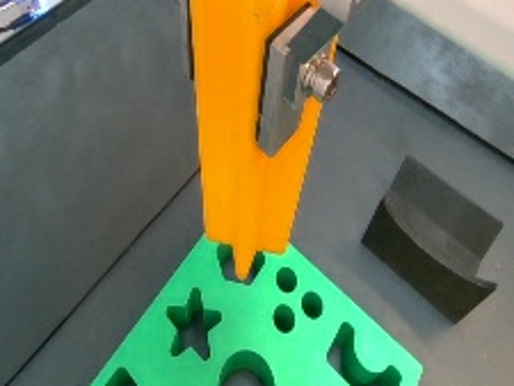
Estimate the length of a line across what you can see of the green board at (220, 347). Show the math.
Actual size ≈ 27.6 cm
Edges: (117, 347), (403, 347)
Size in pixels = 403 − 117 = 286 px
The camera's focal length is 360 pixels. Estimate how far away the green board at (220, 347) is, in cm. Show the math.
Depth = focal length × actual size / size in pixels = 360 × 27.6 / 286 = 34.7 cm
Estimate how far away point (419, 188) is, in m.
0.460
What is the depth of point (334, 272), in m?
0.431
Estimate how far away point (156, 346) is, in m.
0.347
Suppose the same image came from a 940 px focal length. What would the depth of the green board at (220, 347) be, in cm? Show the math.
Depth = focal length × actual size / size in pixels = 940 × 27.6 / 286 = 90.7 cm
